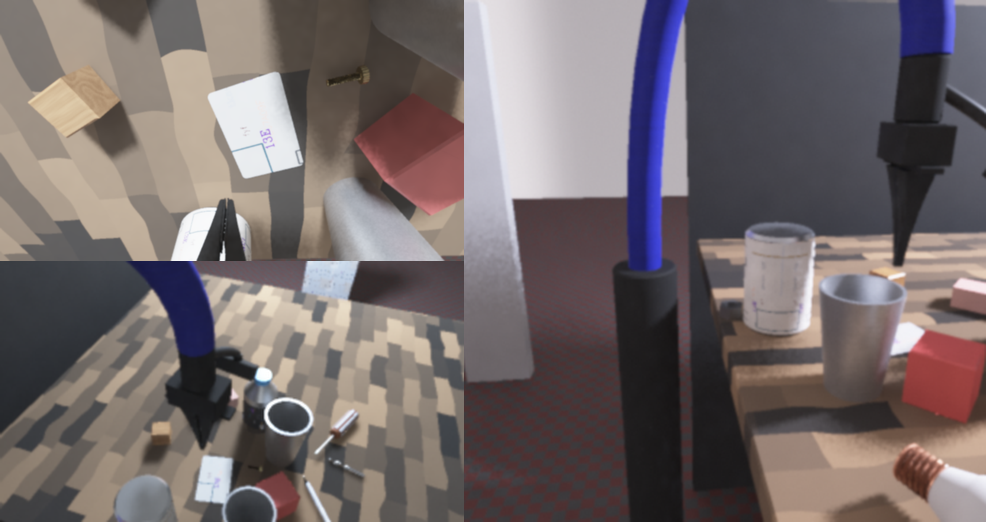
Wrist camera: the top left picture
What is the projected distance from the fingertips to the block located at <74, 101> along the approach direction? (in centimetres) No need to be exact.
4
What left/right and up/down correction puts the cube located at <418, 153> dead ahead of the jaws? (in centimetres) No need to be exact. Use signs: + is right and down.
+11, -1
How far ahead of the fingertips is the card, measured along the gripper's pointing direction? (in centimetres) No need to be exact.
7
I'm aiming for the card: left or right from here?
right
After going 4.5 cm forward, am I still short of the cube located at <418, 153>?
no
